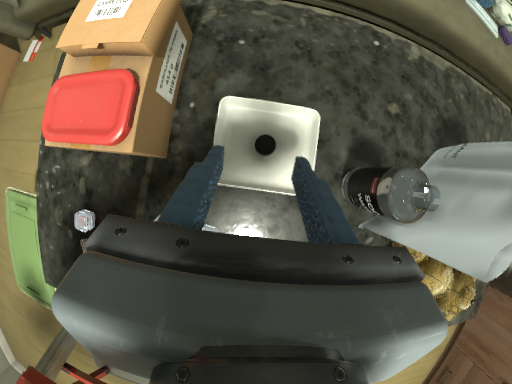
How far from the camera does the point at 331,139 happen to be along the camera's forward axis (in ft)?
1.182

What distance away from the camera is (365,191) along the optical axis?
0.272 m

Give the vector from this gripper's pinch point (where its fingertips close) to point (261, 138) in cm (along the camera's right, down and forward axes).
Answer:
(0.6, -5.4, 13.0)

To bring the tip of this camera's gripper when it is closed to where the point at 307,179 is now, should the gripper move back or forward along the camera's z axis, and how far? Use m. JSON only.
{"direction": "back", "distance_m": 0.047}

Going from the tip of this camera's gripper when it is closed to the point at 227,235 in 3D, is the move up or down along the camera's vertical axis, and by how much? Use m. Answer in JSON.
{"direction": "down", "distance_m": 0.042}

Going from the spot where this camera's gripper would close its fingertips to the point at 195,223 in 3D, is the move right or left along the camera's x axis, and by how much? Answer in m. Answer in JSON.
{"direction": "left", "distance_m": 0.033}

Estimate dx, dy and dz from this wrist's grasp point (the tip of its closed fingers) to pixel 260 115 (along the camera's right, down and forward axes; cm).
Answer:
(0.5, -9.7, 14.7)

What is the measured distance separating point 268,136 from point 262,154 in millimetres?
29

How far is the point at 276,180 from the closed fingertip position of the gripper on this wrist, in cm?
15.9

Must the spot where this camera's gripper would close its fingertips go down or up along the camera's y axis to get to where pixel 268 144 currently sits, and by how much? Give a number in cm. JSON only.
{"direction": "up", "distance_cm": 4.5}

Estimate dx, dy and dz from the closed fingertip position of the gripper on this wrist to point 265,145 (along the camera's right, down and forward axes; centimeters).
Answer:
(1.2, -4.4, 13.1)

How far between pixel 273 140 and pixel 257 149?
0.092 feet

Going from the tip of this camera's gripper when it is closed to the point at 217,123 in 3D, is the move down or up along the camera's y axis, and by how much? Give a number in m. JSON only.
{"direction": "up", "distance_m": 0.079}

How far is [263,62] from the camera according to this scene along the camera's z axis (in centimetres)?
34.7

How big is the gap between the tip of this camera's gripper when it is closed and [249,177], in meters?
0.155

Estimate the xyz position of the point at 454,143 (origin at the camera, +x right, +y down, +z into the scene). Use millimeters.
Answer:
(448, -109, 364)

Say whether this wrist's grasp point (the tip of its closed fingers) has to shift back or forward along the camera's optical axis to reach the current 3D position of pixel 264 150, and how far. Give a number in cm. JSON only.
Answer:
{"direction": "forward", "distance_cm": 13.2}

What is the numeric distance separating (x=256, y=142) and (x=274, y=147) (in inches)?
1.11

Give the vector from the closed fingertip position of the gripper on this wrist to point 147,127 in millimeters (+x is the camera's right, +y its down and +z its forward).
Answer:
(-146, -58, 61)

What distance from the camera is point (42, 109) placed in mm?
734
